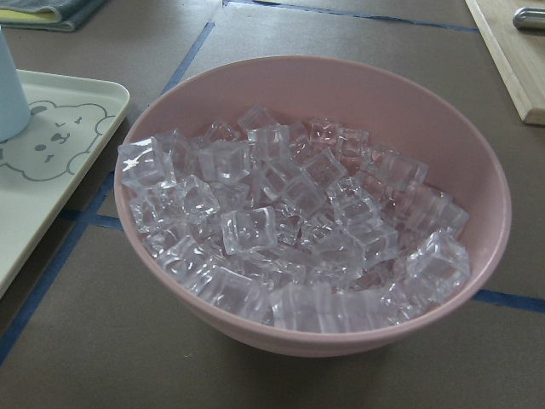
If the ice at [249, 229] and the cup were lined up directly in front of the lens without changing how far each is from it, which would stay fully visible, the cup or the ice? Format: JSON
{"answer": "the ice"}

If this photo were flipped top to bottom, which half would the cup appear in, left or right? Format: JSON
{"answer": "left"}

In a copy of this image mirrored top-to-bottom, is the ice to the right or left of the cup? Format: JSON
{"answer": "right"}

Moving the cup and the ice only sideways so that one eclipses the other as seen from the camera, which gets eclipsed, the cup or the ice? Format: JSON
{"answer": "the cup"}

